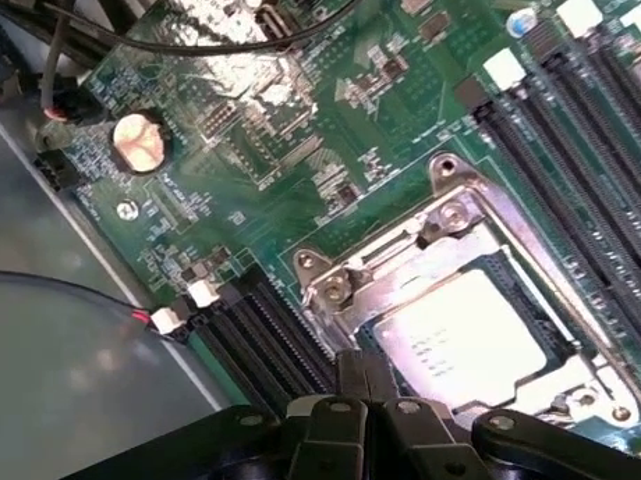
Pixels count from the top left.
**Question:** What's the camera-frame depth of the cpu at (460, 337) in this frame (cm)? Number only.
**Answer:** 17.2

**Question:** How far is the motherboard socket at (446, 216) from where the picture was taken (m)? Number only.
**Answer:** 0.163

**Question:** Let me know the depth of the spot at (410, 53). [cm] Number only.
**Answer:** 15.7

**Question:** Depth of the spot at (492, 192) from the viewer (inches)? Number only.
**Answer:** 6.3

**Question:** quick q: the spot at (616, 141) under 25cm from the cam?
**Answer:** Yes

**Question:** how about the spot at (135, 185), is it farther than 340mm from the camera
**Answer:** No

